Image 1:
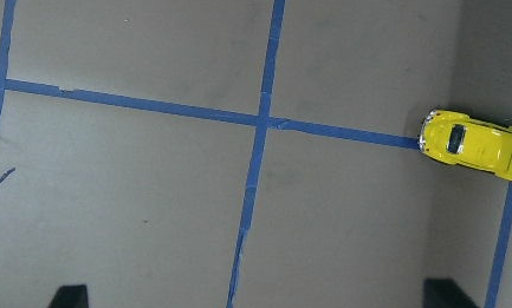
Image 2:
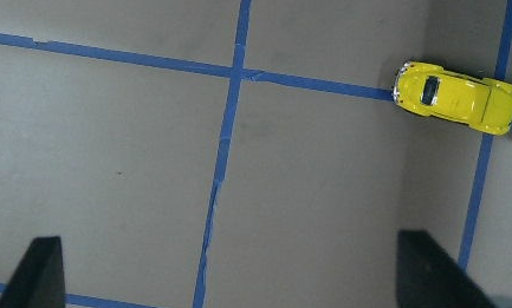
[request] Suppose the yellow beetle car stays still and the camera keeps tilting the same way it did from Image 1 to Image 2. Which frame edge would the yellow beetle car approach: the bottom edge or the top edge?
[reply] the top edge
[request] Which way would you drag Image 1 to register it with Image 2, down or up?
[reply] up
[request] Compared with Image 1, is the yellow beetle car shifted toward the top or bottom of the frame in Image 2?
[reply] top
